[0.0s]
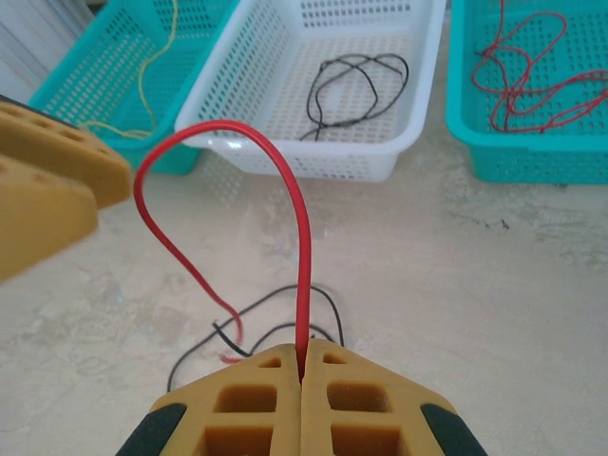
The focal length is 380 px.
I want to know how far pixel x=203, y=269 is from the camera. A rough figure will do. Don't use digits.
seventeen inches
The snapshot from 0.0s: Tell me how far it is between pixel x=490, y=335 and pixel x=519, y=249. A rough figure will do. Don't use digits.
four inches
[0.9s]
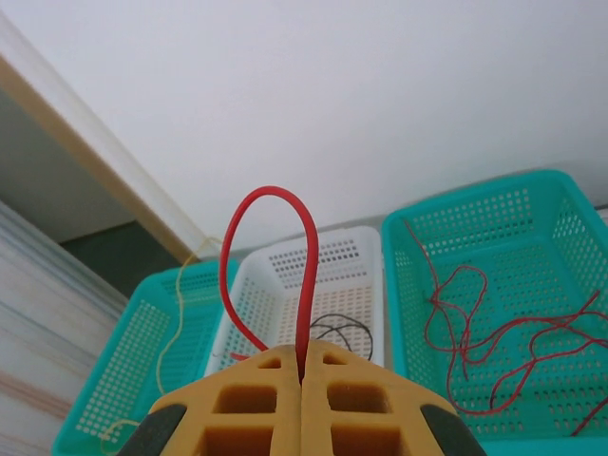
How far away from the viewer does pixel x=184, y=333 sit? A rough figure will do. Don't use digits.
thirty-one inches
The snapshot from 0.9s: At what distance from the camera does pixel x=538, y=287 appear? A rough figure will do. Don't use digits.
twenty inches
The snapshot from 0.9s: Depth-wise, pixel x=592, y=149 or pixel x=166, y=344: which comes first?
pixel x=592, y=149
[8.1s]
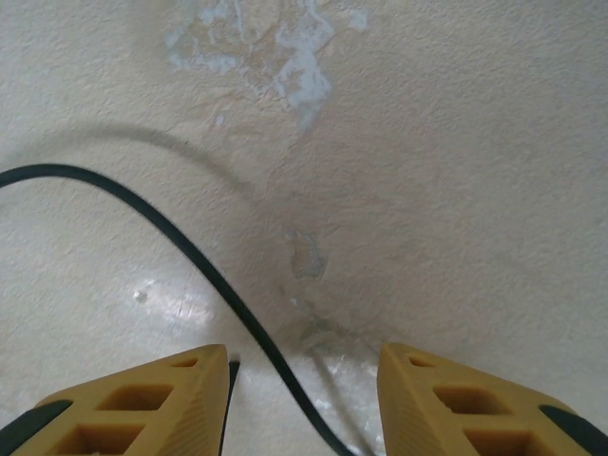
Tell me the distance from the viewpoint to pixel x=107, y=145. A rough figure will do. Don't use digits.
four inches
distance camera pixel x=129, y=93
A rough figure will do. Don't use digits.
four inches
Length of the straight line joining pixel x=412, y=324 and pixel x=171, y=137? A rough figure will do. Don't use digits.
three inches
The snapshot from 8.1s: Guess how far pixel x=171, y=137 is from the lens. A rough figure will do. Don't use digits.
four inches
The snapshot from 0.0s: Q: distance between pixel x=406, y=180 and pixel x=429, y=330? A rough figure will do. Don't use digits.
seven inches
